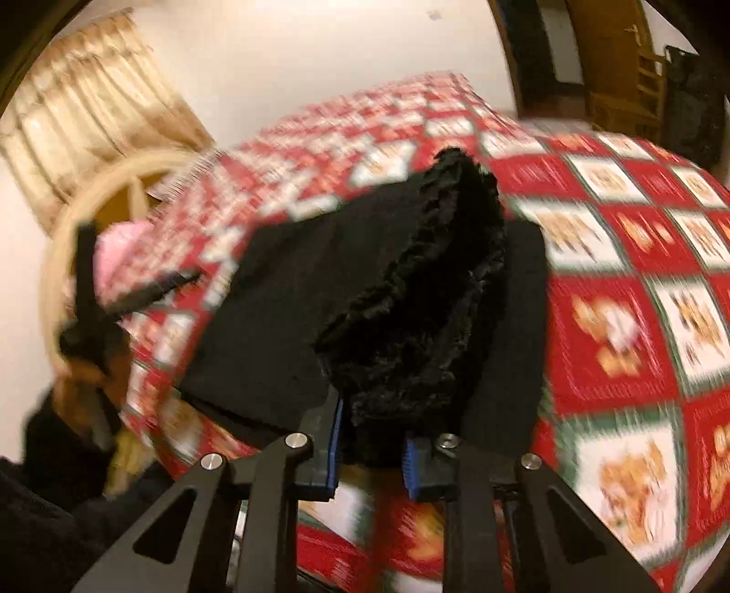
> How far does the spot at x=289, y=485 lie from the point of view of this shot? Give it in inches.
2.6 in.
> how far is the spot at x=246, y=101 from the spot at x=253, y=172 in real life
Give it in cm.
192.8 cm.
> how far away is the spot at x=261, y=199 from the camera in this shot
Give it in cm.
50.1 cm.
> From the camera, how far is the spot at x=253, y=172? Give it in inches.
26.4 in.
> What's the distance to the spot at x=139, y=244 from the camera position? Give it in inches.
37.5 in.
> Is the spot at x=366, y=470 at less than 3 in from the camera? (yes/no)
No.
